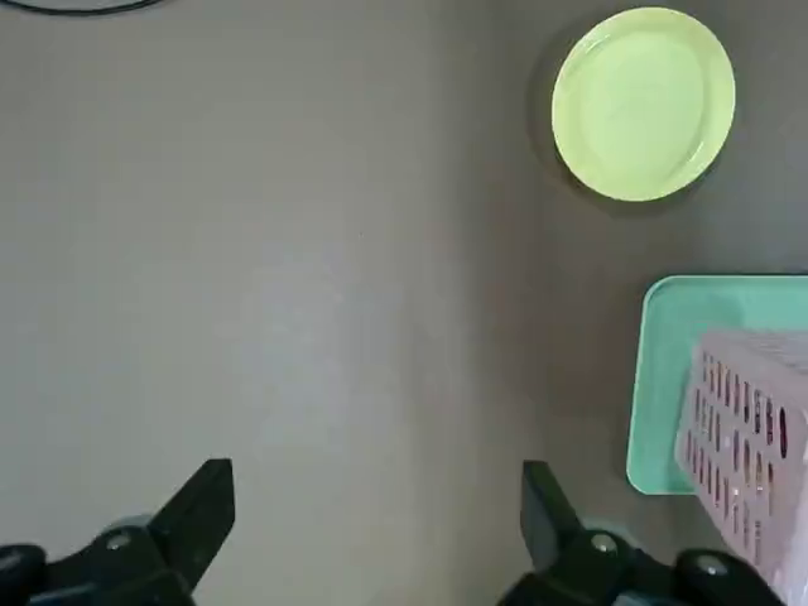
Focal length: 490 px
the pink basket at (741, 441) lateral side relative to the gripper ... Right.
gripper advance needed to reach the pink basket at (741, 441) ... 24.7 cm.
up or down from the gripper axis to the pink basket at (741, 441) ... Down.
